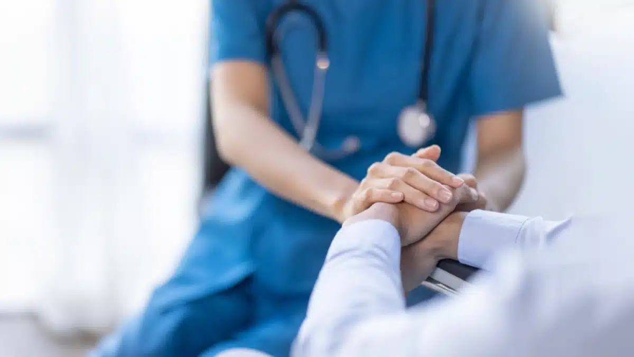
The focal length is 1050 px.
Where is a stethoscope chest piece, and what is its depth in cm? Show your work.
Location: (416, 126)
Edge pixels: (416, 103), (416, 148)
Size in the image = 148 - 103 = 45 px
True size ≈ 4.6 cm
Distance from the camera = focal length · true size / size in the image = 1050 · 4.6 / 45 = 107.3 cm
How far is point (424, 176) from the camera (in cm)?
91.5
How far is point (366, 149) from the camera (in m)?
1.118
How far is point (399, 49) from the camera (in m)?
1.147
